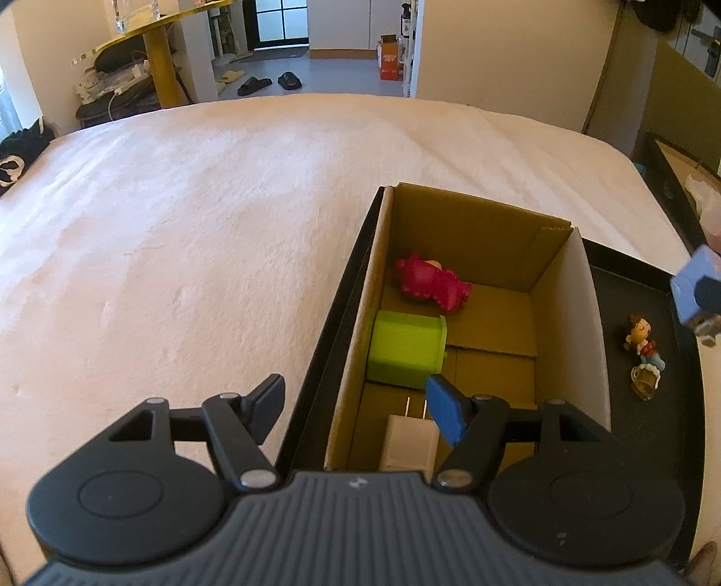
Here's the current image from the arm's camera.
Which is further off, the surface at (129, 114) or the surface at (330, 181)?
the surface at (129, 114)
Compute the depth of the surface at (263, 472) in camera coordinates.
6.2 cm
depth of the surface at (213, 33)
207.6 cm
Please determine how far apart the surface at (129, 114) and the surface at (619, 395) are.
167.3 cm
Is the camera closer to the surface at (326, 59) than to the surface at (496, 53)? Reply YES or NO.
NO
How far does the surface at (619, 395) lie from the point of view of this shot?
24.3 cm
